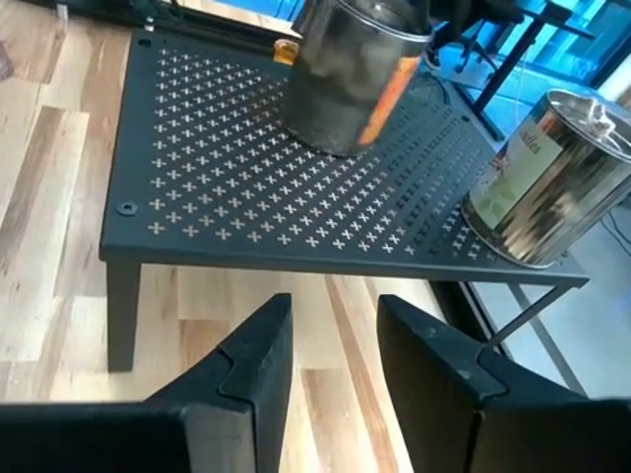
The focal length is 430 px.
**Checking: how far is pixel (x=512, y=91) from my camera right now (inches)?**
Approx. 140.3 inches

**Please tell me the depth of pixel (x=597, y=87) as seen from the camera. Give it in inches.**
Approx. 165.5 inches

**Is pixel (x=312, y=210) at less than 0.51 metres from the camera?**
Yep

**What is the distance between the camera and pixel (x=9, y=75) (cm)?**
Approx. 43.4 centimetres

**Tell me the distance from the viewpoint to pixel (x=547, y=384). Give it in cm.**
Approx. 6.3 centimetres

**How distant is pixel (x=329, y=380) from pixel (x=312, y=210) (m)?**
Approx. 0.155 metres

